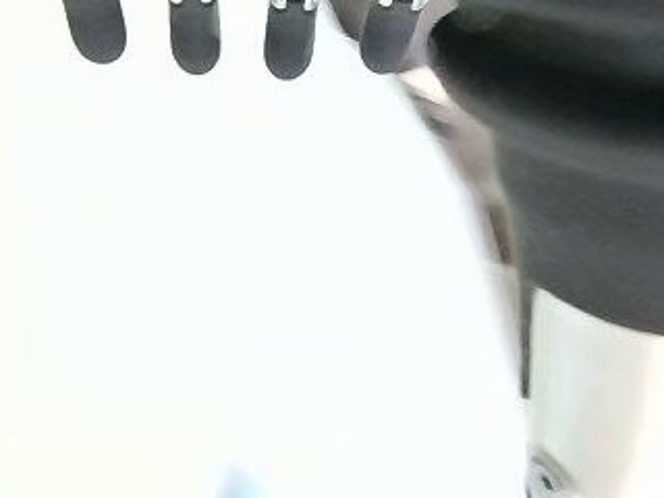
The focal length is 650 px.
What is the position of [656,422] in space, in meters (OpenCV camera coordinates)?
(0.038, 0.020, 0.086)

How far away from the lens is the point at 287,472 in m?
0.469

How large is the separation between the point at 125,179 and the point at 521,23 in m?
0.373

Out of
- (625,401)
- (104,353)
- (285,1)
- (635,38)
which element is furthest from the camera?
(104,353)

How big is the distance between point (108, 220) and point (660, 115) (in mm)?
358

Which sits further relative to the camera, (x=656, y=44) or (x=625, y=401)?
(x=625, y=401)

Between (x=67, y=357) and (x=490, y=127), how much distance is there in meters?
0.305

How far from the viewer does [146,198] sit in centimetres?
41.3

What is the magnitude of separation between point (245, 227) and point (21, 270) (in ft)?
0.727

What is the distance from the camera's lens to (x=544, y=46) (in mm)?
63

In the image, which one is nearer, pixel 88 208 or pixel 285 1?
pixel 285 1

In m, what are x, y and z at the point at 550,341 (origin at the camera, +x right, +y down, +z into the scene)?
(0.027, 0.011, 0.087)

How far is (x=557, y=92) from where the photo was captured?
0.064 meters

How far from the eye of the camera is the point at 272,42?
171 mm

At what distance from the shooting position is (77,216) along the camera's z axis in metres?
0.358

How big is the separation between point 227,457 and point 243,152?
261 millimetres

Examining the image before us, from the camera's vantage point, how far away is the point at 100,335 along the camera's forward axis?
0.346 m

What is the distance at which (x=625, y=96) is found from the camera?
0.061 metres

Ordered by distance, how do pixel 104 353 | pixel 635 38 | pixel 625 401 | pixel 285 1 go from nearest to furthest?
pixel 635 38
pixel 625 401
pixel 285 1
pixel 104 353

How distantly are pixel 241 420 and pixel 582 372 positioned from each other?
374mm

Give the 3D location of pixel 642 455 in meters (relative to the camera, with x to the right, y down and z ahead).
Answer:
(0.039, 0.026, 0.092)

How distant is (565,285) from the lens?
0.079 metres
